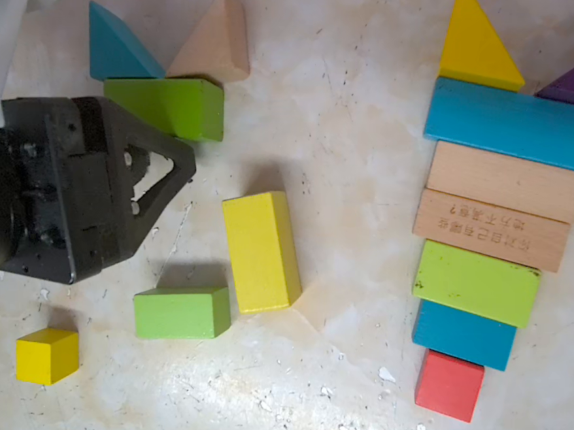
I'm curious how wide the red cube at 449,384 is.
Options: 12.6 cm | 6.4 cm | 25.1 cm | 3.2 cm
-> 3.2 cm
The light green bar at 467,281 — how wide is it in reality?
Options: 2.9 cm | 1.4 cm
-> 2.9 cm
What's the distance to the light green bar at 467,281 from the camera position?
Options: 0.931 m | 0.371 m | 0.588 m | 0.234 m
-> 0.234 m
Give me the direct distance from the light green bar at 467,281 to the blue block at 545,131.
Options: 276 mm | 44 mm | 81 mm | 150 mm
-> 81 mm
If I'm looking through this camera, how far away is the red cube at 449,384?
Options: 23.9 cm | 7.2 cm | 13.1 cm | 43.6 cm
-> 23.9 cm
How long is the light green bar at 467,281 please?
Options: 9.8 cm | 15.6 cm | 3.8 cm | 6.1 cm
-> 6.1 cm
